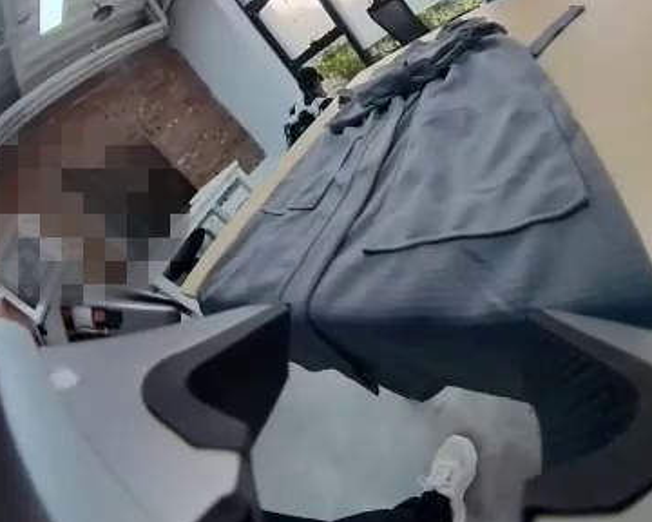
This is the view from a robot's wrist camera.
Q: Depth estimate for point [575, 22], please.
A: 16.0 cm.
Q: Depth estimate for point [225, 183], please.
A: 146.8 cm.
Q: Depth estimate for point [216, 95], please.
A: 320.3 cm.
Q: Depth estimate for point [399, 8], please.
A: 130.6 cm.
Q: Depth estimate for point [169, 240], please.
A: 133.0 cm.
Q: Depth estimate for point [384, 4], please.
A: 126.4 cm.
